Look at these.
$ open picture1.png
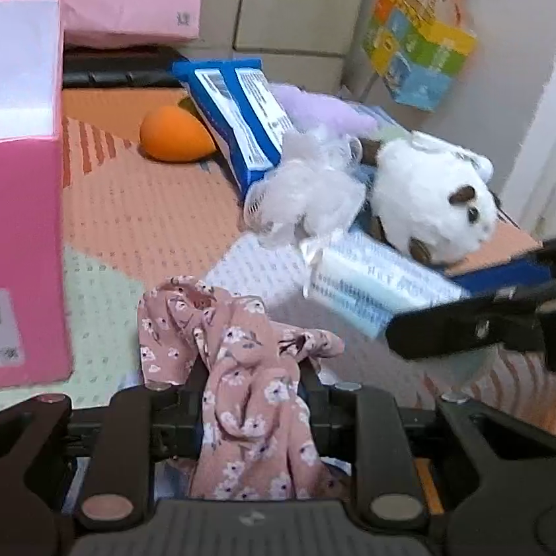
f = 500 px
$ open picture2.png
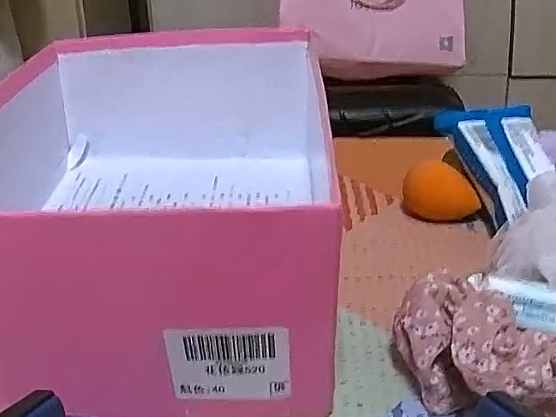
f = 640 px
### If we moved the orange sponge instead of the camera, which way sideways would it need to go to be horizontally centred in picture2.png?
left

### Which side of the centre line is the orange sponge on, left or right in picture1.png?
left

